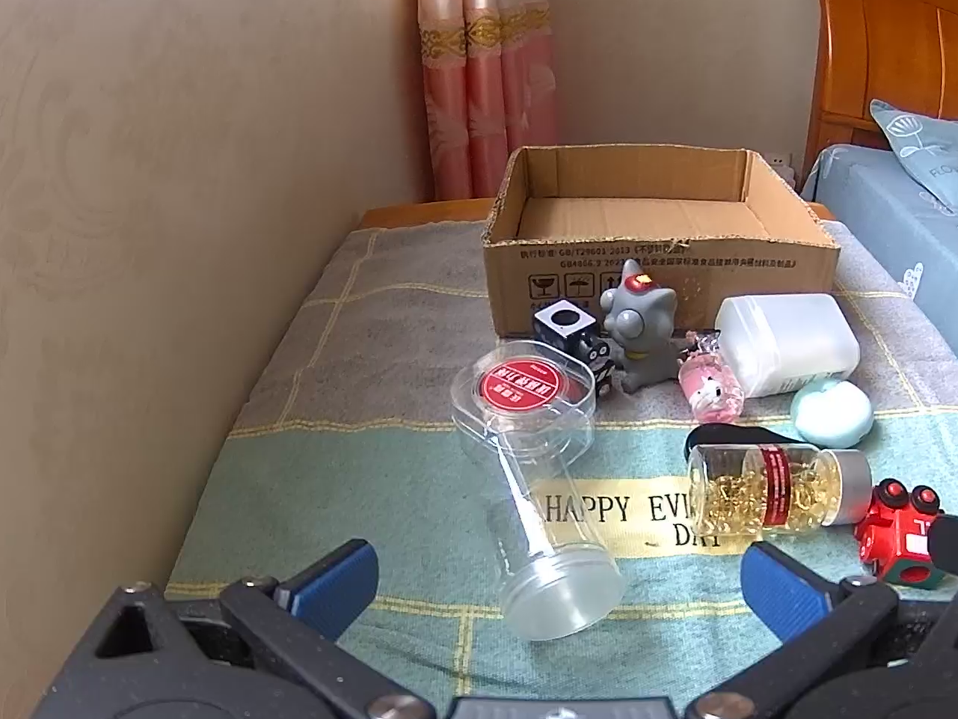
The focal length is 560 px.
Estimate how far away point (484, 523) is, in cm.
28.6
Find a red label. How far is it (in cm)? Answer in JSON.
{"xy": [522, 398], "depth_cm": 29.9}
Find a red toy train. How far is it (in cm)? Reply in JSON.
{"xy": [897, 532], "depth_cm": 23.6}
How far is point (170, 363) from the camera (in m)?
0.283
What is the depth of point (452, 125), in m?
0.762
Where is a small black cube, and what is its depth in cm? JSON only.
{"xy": [562, 323], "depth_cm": 34.9}
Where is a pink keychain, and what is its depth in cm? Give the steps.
Location: (708, 381)
Opposite edges: (682, 390), (730, 368)
Apparent size = sqrt((730 - 682)**2 + (390 - 368)**2) = 53 px
Actual size ~ 3.3 cm
Distance from the camera = focal length * actual size / apparent size = 560 * 3.3 / 53 = 34.9 cm
